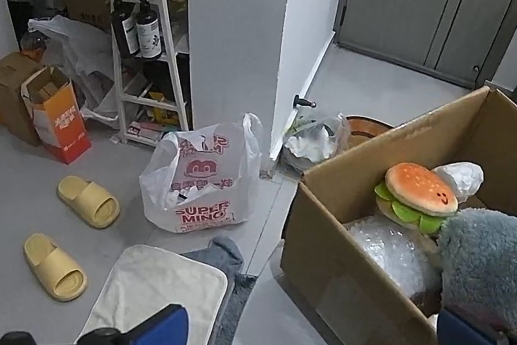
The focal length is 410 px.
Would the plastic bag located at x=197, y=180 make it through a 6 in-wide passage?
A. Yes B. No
B.
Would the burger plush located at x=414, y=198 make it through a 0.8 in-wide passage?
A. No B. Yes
A.
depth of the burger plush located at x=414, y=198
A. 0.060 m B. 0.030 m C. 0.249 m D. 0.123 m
C.
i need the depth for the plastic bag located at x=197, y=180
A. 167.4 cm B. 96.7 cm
B.
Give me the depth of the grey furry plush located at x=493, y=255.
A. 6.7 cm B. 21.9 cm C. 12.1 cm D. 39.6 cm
B.
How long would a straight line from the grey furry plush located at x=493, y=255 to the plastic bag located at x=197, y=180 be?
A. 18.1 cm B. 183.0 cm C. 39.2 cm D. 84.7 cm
D.
